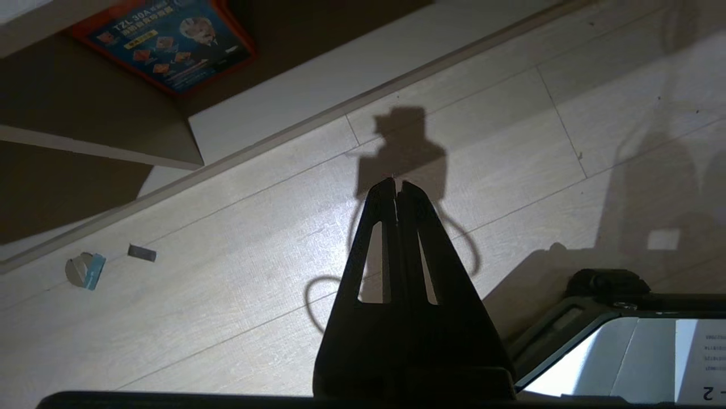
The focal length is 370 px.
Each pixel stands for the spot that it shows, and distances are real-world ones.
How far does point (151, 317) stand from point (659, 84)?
895mm

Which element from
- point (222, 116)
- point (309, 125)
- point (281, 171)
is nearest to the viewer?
point (222, 116)

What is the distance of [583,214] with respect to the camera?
584mm

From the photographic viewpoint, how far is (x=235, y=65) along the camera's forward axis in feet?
1.639

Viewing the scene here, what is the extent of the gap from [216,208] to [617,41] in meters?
0.688

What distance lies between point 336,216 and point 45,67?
38.7cm

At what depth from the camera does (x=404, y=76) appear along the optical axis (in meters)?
0.524

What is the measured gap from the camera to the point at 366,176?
592mm

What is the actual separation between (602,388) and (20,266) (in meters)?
0.841

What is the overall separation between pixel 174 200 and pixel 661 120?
0.786 metres

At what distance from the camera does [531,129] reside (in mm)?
582

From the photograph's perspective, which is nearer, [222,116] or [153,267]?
[222,116]

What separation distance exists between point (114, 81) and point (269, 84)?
0.610 feet

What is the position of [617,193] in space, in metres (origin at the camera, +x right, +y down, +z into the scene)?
(0.402, -0.024, 0.582)

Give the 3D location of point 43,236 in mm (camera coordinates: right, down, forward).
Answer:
(-468, 39, 534)

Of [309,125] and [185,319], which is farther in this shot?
[185,319]

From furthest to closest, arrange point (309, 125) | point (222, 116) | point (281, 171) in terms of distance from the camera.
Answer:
point (281, 171), point (309, 125), point (222, 116)

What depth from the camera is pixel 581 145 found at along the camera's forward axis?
0.581 m

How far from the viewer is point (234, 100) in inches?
20.31

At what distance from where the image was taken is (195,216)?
59.9 cm

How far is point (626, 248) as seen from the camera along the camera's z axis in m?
0.584

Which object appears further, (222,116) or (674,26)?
(674,26)

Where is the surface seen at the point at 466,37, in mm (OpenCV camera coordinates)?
(140, -236, 505)
